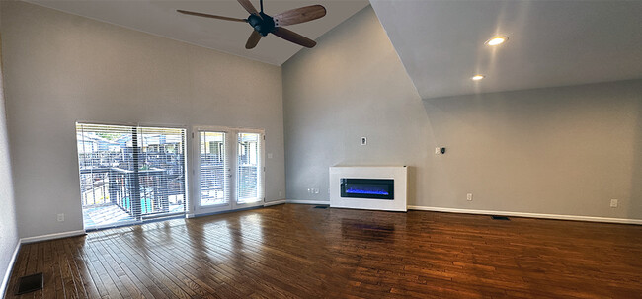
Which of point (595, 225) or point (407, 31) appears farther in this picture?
point (595, 225)

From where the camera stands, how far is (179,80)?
4.89m

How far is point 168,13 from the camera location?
4.18 meters

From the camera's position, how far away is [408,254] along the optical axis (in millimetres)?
2975

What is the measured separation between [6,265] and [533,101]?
7.93 metres

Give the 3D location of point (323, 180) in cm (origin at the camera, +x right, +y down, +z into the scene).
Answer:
(6, 79, 606)

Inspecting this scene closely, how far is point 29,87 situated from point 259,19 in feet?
12.5

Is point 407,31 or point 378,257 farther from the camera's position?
point 378,257

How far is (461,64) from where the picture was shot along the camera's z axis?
3.10 m

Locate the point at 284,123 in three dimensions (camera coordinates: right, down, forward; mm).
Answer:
(-1003, -714, 6555)

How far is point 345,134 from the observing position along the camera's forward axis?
230 inches

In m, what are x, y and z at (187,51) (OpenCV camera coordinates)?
(-2.82, -2.06, 4.97)

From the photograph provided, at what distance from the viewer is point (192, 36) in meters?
4.80

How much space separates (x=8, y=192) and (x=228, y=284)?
3286mm

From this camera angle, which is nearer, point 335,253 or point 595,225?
point 335,253

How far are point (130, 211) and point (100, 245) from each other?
100cm

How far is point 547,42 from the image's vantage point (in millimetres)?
2428

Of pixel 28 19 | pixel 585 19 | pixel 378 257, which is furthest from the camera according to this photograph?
pixel 28 19

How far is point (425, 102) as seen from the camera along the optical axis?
5039 millimetres

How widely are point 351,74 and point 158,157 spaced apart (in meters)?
4.55

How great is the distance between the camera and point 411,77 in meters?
3.61

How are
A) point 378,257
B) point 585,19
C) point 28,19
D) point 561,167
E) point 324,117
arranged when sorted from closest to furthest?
point 585,19 < point 378,257 < point 28,19 < point 561,167 < point 324,117

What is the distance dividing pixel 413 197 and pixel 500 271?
8.84ft
